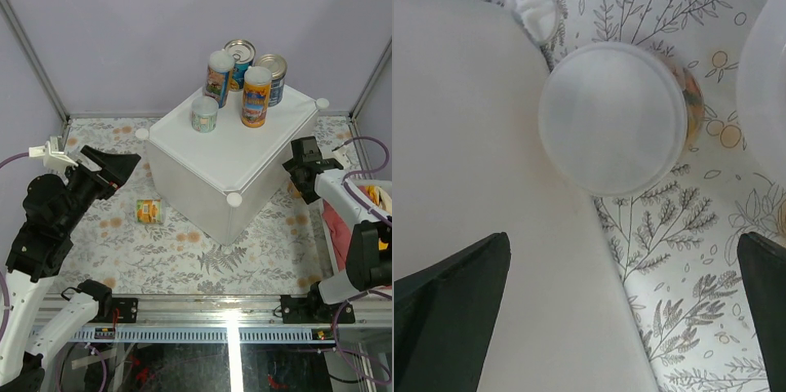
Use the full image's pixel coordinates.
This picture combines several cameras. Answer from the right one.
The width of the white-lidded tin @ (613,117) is seven centimetres.
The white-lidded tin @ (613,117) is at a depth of seventeen centimetres.
